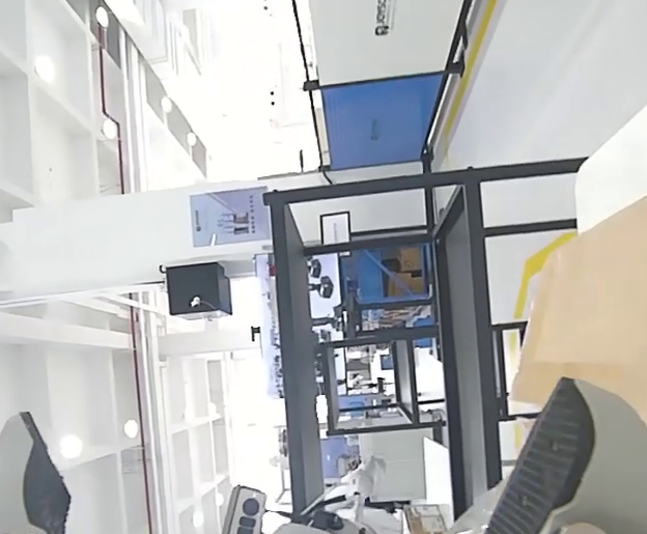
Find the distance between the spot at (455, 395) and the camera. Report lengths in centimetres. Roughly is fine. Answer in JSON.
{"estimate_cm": 110}
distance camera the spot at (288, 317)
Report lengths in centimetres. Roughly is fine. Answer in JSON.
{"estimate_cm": 86}
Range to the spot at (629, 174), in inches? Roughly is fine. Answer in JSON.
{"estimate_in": 24}
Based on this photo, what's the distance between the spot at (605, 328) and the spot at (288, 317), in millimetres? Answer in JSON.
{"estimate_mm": 625}
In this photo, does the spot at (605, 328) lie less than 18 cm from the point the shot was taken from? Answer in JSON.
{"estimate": false}
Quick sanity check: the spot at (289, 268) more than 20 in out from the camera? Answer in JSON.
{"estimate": true}
